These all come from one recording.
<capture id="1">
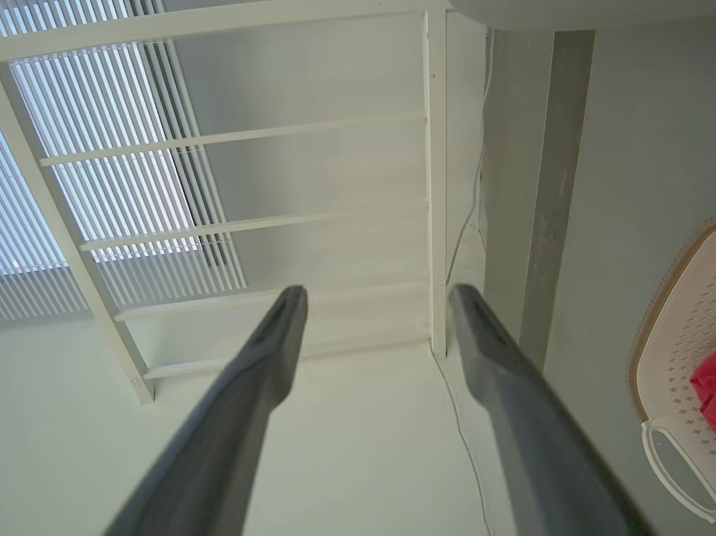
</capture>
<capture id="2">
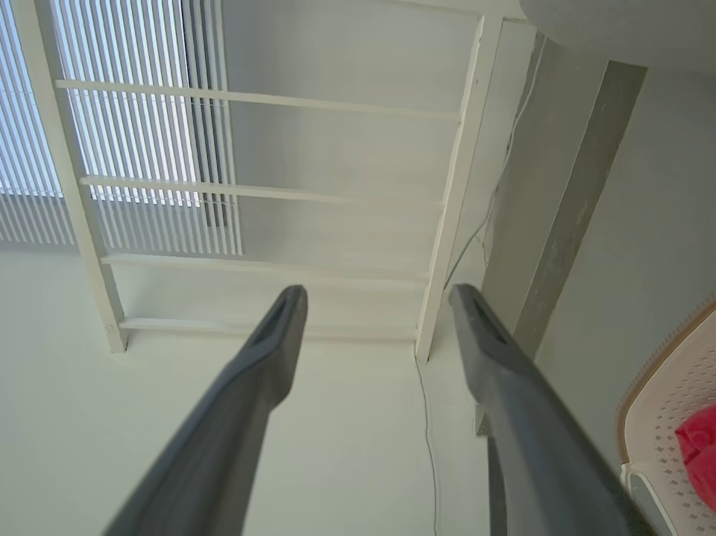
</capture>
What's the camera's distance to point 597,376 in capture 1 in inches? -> approx. 28.2 in
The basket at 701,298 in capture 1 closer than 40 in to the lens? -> yes
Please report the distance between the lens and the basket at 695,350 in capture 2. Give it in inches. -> approx. 14.1 in
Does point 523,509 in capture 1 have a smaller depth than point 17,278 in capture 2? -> yes
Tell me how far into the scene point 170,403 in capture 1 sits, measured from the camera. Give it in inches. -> approx. 41.8 in
